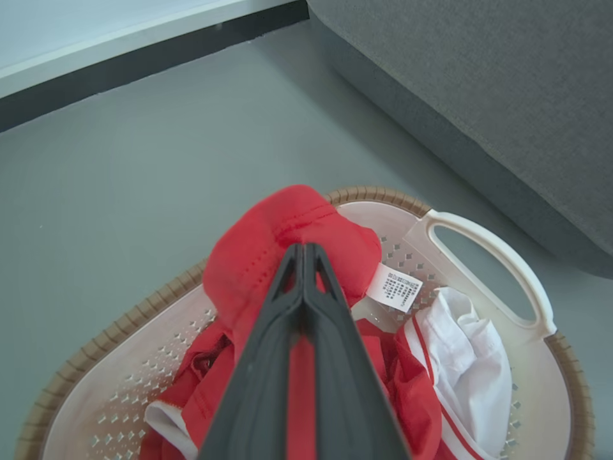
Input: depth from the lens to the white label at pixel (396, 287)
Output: Around 20.4 cm.
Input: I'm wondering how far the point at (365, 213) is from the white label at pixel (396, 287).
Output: I'd say 6.4 cm.
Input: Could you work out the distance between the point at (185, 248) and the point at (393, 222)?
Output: ~21.8 cm
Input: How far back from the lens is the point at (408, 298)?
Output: 20.2 cm or so.
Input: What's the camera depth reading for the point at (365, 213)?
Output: Looks like 24.0 cm.
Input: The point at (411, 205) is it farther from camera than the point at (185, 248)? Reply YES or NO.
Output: NO
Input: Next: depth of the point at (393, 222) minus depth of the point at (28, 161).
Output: About -9.8 cm.
